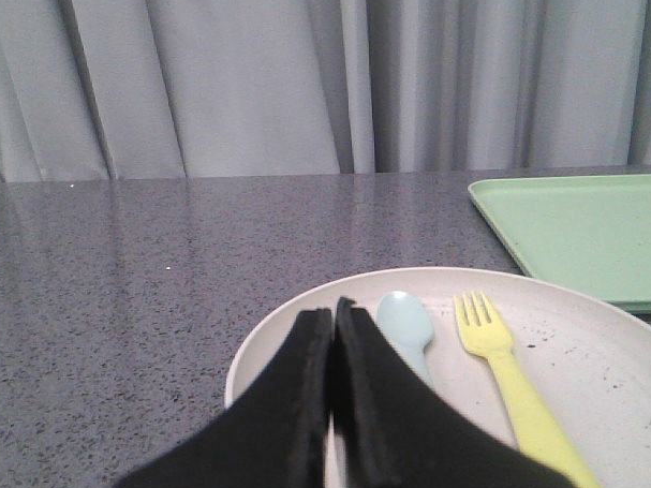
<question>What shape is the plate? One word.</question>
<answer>Round</answer>
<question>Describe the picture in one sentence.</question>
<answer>A dark gripper reaches over a round, pale plate holding a pale blue spoon and a yellow fork, on a dark speckled table with a pale green tray to the right and a light grey curtain behind.</answer>
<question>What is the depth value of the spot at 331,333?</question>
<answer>Depth: 4 inches.</answer>
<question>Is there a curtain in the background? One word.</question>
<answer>Yes</answer>
